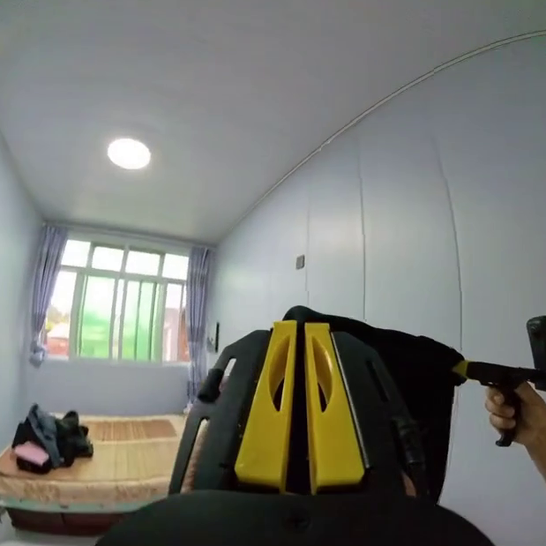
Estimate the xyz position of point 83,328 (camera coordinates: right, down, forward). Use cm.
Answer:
(-335.0, 78.1, 361.5)

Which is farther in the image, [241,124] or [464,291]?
[241,124]

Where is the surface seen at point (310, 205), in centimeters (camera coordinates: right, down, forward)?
(33.9, -63.8, 229.1)

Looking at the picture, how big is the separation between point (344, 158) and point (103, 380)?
451.2cm

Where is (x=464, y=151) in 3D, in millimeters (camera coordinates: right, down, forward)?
(1012, -739, 1060)

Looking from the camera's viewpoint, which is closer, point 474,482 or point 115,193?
point 474,482

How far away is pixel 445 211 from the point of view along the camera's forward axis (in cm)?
113.1

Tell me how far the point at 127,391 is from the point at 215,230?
10.256ft

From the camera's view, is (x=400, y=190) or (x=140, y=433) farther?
(x=140, y=433)

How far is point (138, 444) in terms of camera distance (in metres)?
2.16

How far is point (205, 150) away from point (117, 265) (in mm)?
2926

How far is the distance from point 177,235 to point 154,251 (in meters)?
0.56

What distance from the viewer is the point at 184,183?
3.14 meters

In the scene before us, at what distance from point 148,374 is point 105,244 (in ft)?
8.26

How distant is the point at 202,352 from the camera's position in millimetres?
4351

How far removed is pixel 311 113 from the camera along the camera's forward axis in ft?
6.51

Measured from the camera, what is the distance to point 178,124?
7.266 feet

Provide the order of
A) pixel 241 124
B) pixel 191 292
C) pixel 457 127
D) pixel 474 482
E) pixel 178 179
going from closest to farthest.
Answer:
pixel 474 482
pixel 457 127
pixel 241 124
pixel 178 179
pixel 191 292

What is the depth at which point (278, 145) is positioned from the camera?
2.45 metres

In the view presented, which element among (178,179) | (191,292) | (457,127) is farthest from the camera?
(191,292)

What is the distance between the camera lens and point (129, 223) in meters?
4.08

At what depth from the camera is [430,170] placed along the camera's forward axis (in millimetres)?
1250

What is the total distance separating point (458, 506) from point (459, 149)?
1.89 meters
